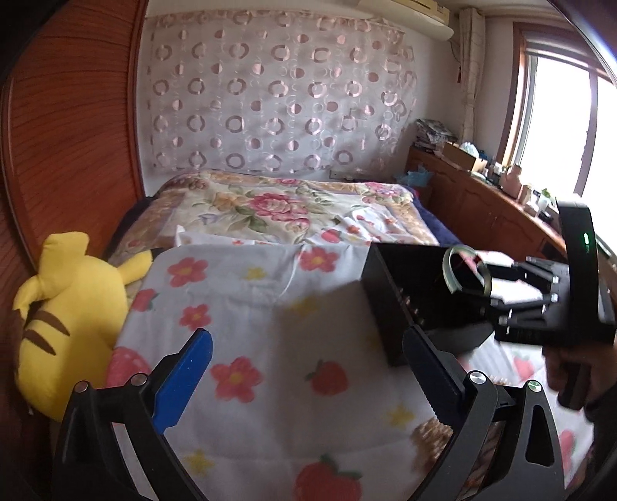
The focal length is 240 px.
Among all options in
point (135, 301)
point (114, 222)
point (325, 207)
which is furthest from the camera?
point (325, 207)

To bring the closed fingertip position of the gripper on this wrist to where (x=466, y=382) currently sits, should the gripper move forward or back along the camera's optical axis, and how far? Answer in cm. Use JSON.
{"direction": "back", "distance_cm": 7.0}

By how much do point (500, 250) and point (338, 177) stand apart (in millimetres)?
1481

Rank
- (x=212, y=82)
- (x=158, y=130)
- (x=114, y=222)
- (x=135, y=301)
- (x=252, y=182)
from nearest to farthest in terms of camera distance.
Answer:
(x=135, y=301) < (x=114, y=222) < (x=252, y=182) < (x=212, y=82) < (x=158, y=130)

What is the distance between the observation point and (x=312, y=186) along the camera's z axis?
1.246 metres

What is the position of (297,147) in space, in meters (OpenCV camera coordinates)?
(-0.094, -0.961, 1.824)

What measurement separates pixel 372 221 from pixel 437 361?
993mm

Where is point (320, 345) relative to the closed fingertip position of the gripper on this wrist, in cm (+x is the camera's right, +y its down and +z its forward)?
(1.2, 4.4, 8.3)

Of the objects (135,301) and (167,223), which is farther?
(167,223)

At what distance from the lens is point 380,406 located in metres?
0.168

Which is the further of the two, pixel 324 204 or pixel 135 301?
pixel 324 204

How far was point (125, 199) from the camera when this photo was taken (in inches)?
31.13

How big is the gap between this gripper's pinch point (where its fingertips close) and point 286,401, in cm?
8.7

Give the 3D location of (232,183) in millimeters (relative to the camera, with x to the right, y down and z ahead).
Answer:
(-390, -402, 1128)

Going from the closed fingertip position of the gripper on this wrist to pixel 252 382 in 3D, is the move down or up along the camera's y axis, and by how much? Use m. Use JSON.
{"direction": "down", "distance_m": 0.066}

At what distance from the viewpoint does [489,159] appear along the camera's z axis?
1.411 m

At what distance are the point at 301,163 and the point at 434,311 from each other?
6.271ft

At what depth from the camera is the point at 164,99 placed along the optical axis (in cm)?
129.8

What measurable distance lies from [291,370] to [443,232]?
1.109 meters

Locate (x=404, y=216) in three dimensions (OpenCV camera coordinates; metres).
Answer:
(0.474, -0.223, 1.088)

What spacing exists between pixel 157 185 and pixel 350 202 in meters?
1.708

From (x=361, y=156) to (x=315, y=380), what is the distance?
6.818 feet

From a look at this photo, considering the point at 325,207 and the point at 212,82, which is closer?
the point at 325,207

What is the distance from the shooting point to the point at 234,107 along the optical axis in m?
1.505

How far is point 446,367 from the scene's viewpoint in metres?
0.070

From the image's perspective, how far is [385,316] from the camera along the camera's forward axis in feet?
0.710

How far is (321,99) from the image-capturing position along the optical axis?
5.188ft
